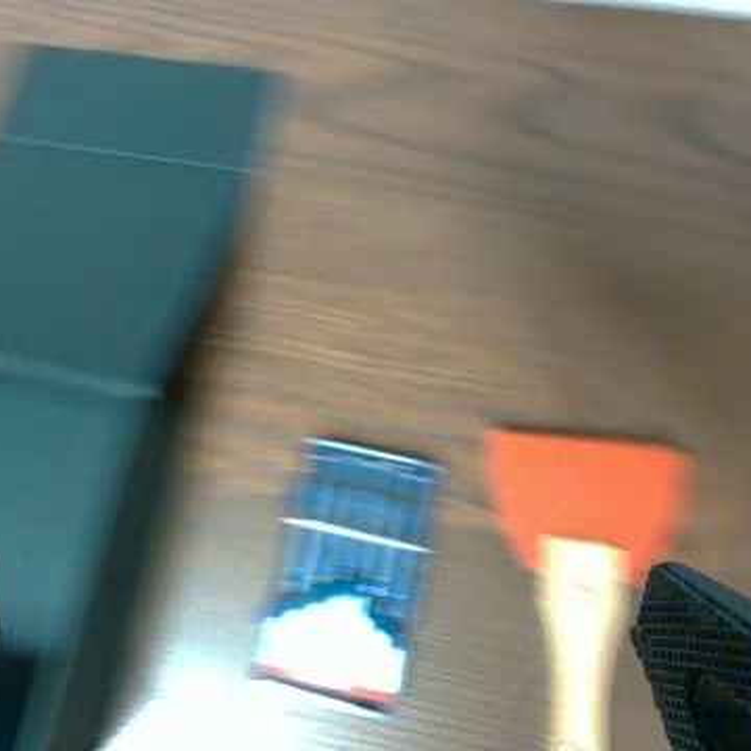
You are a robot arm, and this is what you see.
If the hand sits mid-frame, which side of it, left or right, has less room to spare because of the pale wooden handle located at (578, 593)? Right
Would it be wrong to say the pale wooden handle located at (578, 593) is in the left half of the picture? Yes
